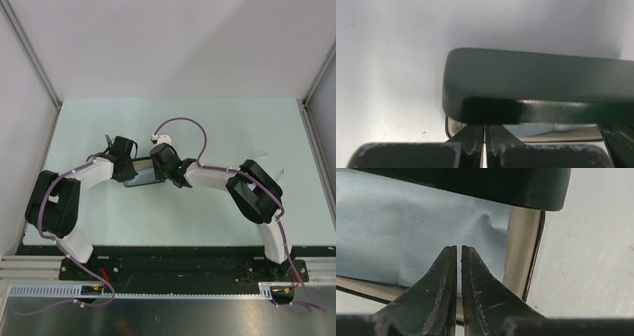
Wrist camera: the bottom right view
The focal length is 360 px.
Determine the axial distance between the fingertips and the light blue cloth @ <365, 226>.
The light blue cloth @ <365, 226>: 1.1 inches.
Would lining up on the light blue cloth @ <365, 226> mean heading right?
no
